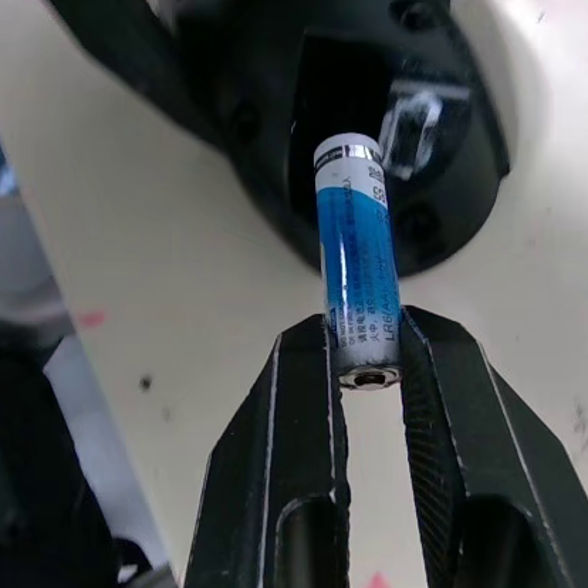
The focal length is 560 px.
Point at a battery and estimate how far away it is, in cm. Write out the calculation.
Location: (354, 219)
Edge pixels: (348, 133), (369, 388)
Span in pixels = sqrt((369 - 348)**2 + (388 - 133)**2) = 256 px
Actual span ~ 4.8 cm
Distance = focal length * actual span / span in pixels = 560 * 4.8 / 256 = 10.5 cm
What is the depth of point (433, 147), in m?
0.114
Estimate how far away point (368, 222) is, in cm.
10.1
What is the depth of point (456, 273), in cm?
13.2
